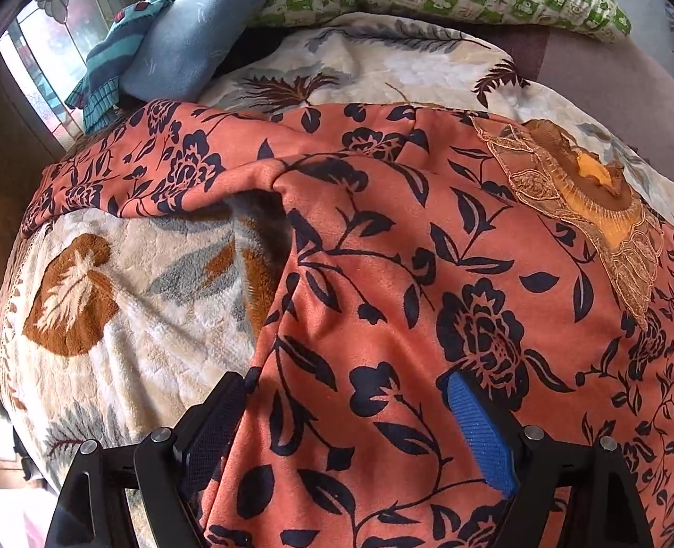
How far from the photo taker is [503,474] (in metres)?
0.057

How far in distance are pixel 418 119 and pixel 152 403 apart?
0.285 metres

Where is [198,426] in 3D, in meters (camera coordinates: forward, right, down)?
(0.073, -0.043, 0.045)

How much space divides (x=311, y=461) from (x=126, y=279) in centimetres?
18.0

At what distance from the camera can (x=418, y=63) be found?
291mm

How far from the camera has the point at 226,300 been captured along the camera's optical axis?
0.563ft

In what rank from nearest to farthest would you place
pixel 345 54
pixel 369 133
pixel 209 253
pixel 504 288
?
pixel 504 288 < pixel 209 253 < pixel 369 133 < pixel 345 54

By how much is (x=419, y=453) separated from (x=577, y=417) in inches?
4.74

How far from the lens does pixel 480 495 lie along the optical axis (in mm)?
103

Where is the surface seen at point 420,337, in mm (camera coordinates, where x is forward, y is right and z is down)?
(130, 39, 29)

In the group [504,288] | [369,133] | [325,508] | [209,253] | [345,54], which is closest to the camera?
[325,508]

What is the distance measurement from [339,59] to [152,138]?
222 mm

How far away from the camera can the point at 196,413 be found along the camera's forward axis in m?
0.079

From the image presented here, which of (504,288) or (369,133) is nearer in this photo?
(504,288)

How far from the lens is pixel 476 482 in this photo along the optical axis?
10.7 centimetres

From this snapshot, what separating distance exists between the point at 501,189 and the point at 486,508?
0.721ft

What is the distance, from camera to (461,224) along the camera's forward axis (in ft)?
0.458

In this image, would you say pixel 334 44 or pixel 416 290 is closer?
pixel 416 290

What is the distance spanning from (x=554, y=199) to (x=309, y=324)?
0.764ft

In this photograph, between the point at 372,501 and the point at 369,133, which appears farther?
the point at 369,133

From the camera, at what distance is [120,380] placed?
14.3 centimetres

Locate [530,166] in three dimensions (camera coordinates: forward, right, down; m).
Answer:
(0.207, 0.171, -0.100)

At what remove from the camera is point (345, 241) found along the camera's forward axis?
126 mm
